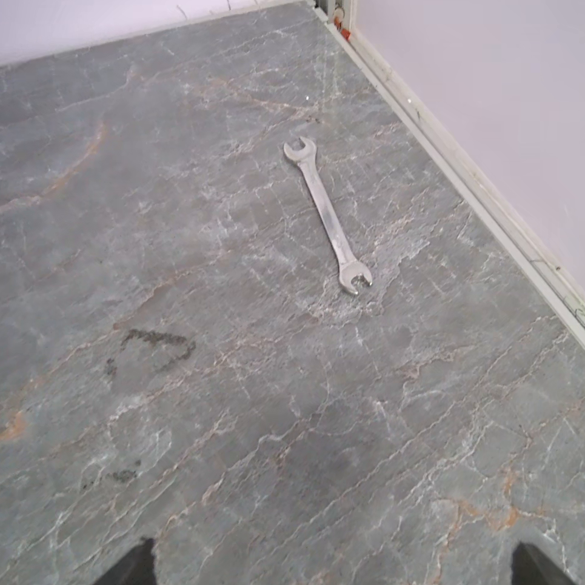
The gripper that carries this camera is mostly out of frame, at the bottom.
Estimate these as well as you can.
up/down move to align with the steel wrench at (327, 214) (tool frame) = 3.0 centimetres up
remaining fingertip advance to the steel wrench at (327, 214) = 22.8 centimetres
